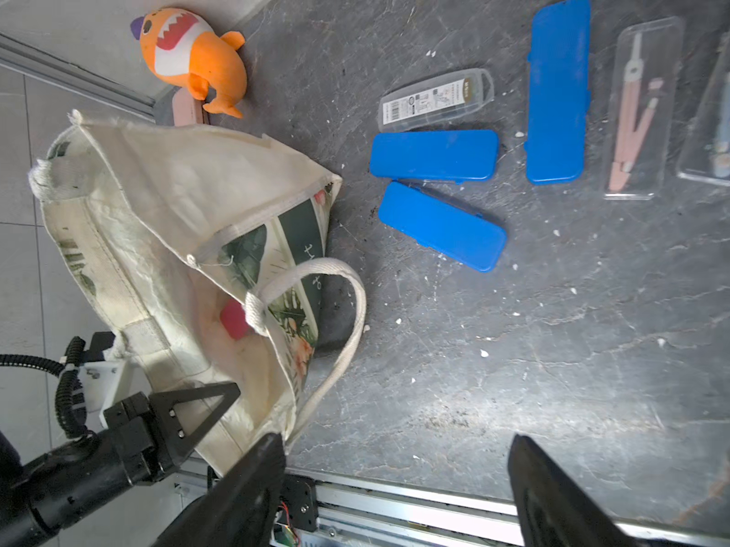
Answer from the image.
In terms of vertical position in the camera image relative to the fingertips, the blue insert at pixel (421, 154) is further up.
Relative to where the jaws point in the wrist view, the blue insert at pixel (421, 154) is 4.3 cm up.
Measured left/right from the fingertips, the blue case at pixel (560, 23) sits 14.9 cm to the right.
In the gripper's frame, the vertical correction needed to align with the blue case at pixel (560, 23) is 15.8 cm up.
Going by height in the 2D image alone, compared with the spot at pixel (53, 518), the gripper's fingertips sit higher.
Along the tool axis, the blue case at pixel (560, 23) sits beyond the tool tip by 30.6 cm.
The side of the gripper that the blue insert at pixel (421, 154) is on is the right.
